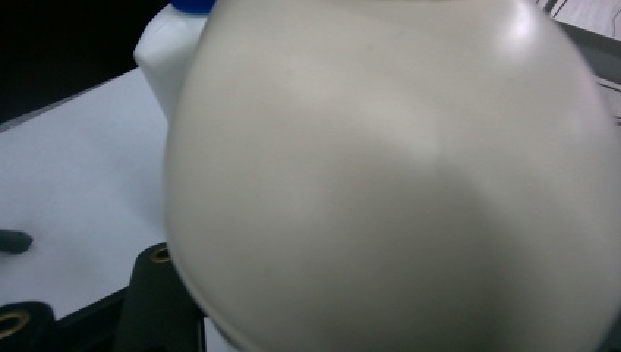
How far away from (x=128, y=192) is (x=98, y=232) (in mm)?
52

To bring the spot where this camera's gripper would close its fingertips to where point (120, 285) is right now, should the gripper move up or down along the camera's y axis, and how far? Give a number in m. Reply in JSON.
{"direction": "down", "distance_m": 0.096}

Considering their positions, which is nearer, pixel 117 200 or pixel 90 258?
pixel 90 258

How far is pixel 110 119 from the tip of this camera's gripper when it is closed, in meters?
0.429

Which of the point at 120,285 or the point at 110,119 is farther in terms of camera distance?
the point at 110,119

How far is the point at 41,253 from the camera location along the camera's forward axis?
1.016ft

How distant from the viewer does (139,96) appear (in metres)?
0.461

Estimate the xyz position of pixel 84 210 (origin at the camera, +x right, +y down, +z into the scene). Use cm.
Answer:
(-24.4, 3.8, 34.1)

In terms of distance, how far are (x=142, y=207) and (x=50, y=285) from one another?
0.103m

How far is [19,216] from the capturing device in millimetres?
333

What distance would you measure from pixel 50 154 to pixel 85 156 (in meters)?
0.042

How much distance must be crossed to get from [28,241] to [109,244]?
7.3 centimetres

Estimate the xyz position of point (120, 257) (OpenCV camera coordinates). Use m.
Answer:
(-0.186, 0.081, 0.312)

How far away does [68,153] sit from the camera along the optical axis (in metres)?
0.389

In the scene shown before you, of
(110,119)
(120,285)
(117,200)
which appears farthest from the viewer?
(110,119)

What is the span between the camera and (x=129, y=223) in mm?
334

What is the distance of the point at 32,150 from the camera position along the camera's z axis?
1.272 ft

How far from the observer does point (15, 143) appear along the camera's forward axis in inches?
15.50

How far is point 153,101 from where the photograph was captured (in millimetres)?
455

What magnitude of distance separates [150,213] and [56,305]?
111 millimetres

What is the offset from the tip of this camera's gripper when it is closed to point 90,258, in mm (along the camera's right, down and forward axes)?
(-224, 75, 196)

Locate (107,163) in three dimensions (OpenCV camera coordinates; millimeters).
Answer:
(-244, -14, 382)

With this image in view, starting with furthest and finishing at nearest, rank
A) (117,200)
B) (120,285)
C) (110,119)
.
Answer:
(110,119)
(117,200)
(120,285)

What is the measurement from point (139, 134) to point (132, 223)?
5.38 inches

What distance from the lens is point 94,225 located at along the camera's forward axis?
33.1 centimetres
